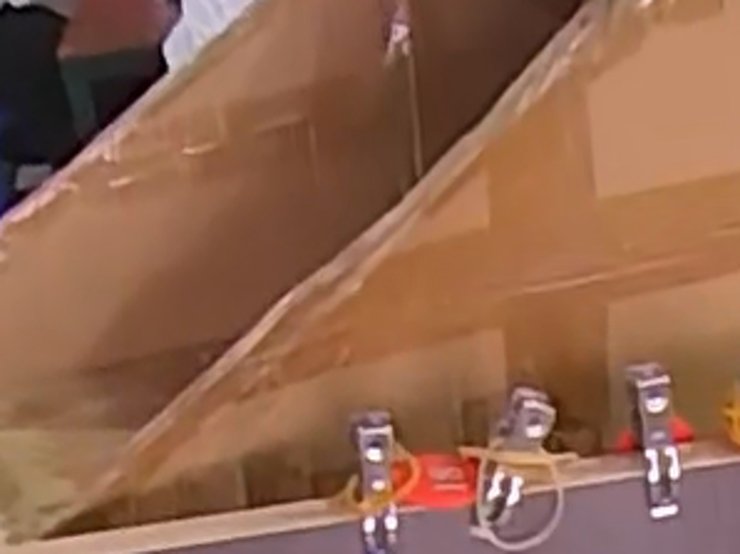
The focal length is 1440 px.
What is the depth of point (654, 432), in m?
0.555
